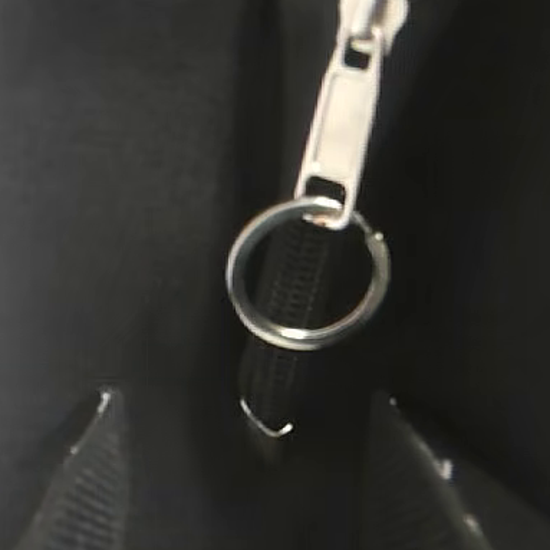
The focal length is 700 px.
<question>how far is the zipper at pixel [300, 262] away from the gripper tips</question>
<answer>My estimate: 0.038 m.</answer>
